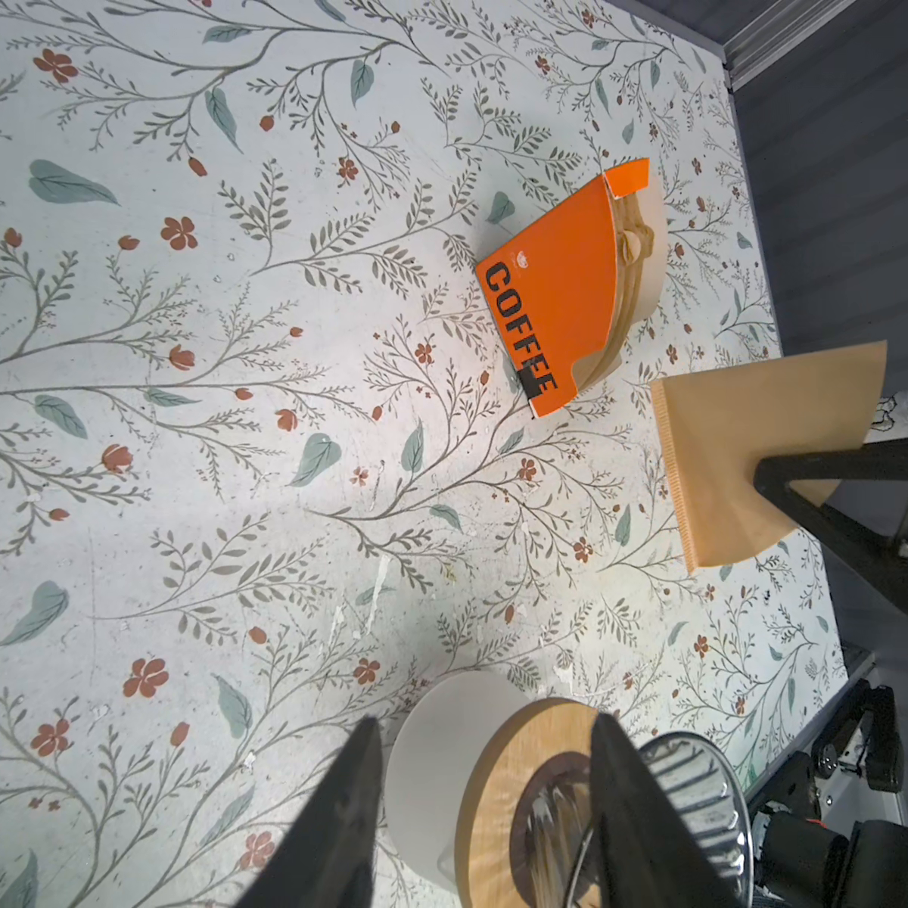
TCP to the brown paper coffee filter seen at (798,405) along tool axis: 0.161 meters
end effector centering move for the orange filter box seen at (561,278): Right 0.052 meters, then up 0.038 meters
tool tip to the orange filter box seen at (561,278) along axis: 0.260 meters
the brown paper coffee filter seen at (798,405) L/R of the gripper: Right
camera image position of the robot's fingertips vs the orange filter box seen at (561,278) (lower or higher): Lower
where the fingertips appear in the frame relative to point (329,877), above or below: Above
